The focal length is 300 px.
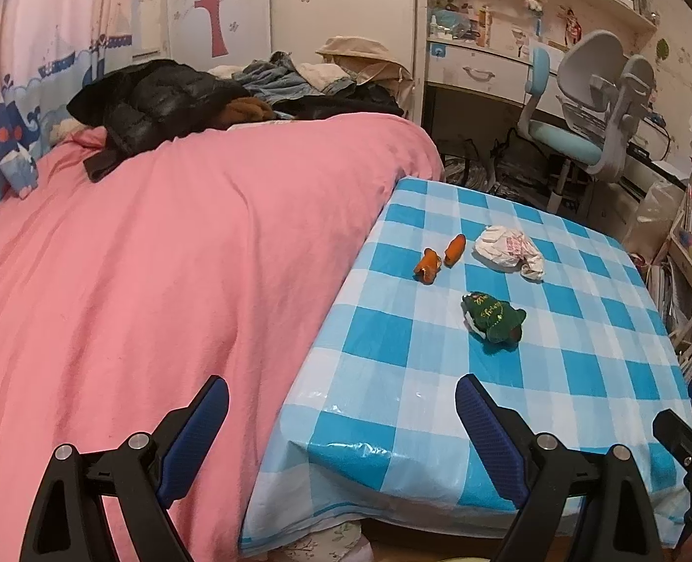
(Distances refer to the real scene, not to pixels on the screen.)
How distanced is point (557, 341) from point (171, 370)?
0.36m

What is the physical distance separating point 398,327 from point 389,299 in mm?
36

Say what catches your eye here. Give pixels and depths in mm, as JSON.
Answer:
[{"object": "pink bed cover", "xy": [146, 271], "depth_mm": 246}, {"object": "table", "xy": [564, 364], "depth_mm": 236}]

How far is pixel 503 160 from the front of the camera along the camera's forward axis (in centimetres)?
136.7

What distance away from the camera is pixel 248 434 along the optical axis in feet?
0.62

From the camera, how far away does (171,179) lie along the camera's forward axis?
1.352 ft

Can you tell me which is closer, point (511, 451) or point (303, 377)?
point (511, 451)

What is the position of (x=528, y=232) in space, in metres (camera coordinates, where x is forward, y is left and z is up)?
(0.419, -0.293, 0.080)

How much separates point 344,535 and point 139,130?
89.7cm

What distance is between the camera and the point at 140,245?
0.910 feet

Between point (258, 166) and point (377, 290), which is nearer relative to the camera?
point (377, 290)

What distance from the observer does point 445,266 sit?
34.7 cm

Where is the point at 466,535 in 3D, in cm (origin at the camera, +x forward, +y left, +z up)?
(19.7, -12.0, -24.4)

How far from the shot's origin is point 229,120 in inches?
28.91

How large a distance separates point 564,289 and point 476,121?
1515 millimetres

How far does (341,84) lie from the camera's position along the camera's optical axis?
0.82m

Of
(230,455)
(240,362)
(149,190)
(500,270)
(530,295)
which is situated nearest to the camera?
(230,455)

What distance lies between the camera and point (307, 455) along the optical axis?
183mm
